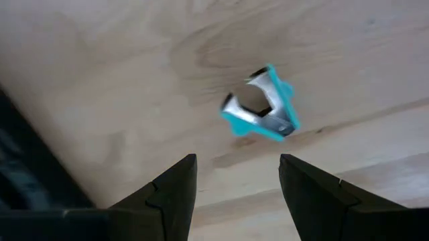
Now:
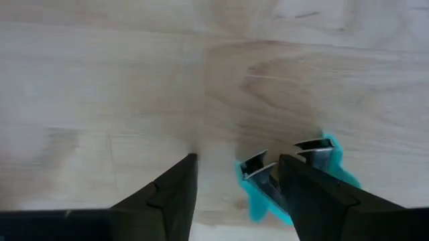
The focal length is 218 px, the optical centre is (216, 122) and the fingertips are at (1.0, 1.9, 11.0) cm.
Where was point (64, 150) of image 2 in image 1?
[120, 146]
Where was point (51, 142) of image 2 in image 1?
[113, 143]
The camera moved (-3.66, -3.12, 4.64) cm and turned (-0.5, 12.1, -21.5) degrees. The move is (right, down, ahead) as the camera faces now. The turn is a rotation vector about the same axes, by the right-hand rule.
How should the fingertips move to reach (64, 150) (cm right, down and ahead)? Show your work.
Match in image 1: (120, 146)
Lens distortion: small
With the camera's turn undone = (120, 146) rotated by (0.5, -12.1, 21.5) degrees = (57, 96)
Parallax in y = 96 - 150 = -54 px
Pixels from centre = 96 - 122 = -26 px
Depth = (focal length * move down - pixels from centre * move ahead) / parallax = (218 * (-3.12) - (-26) * 4.64) / (-54) = (-680.16 - (-120.64)) / (-54) = -559.52 / (-54) = 10.4 cm
Right of the camera = (x - centre x) * depth / focal length = (64 - 216) * 10.4 / 218 = -7.3 cm
Down from the camera = (y - centre y) * depth / focal length = (150 - 122) * 10.4 / 218 = 1.3 cm
From the fingertips = (right, down, depth) - fingertips = (-7.3, 1.3, 10.4) - (1.0, 1.9, 11.0) = (-8.3, -0.6, -0.6) cm
Between the fingers? no
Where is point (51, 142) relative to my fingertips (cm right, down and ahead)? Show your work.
Match in image 1: (113, 143)
Lens distortion: small
With the camera's turn undone = (113, 143) rotated by (0.5, -12.1, 21.5) degrees = (50, 90)
Parallax in y = 90 - 142 = -52 px
Pixels from centre = 90 - 122 = -32 px
Depth = (focal length * move down - pixels from centre * move ahead) / parallax = (218 * (-3.12) - (-32) * 4.64) / (-52) = (-680.16 - (-148.48)) / (-52) = -531.68 / (-52) = 10.2 cm
Right of the camera = (x - centre x) * depth / focal length = (51 - 216) * 10.2 / 218 = -7.7 cm
Down from the camera = (y - centre y) * depth / focal length = (142 - 122) * 10.2 / 218 = 0.9 cm
From the fingertips = (right, down, depth) - fingertips = (-7.7, 0.9, 10.2) - (1.0, 1.9, 11.0) = (-8.7, -1.0, -0.8) cm
Between the fingers? no
